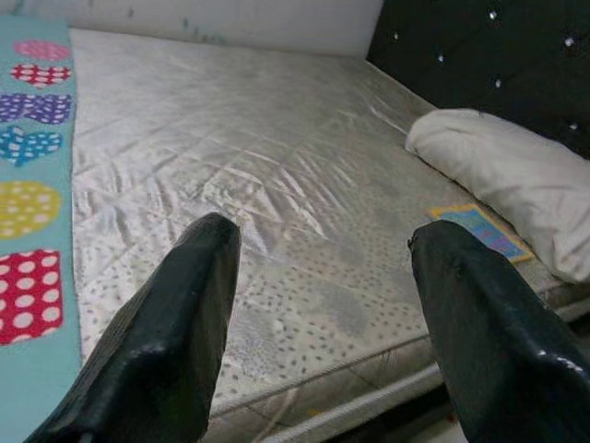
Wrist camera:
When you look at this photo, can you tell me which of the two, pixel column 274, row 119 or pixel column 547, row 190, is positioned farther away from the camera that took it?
Pixel column 274, row 119
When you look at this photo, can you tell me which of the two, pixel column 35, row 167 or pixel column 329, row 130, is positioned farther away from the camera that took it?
Pixel column 329, row 130
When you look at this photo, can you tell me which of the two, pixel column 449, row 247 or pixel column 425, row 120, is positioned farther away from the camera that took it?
Pixel column 425, row 120
